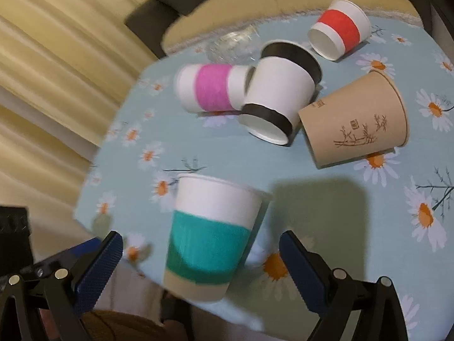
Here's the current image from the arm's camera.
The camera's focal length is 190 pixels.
After turning this image a quarter turn counterclockwise, is the green-banded paper cup @ (216,212) below or above the brown kraft paper cup @ (343,129)? Answer: Below
If this photo were rotated a quarter turn clockwise, would the brown kraft paper cup @ (343,129) end up below or above the green-banded paper cup @ (216,212)? Answer: Below
Turn the image a quarter turn anticlockwise: which of the brown kraft paper cup @ (343,129) or the green-banded paper cup @ (216,212) is then nearer the left-hand edge? Answer: The brown kraft paper cup
